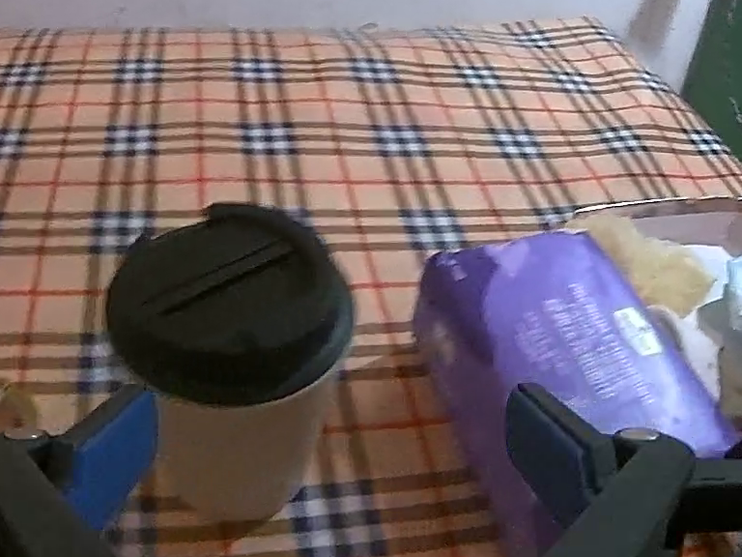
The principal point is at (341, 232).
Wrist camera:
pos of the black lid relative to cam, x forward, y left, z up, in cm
(22.9, 3.3, -2.3)
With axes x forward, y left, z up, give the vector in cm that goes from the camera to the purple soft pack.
(30.6, -9.1, -3.4)
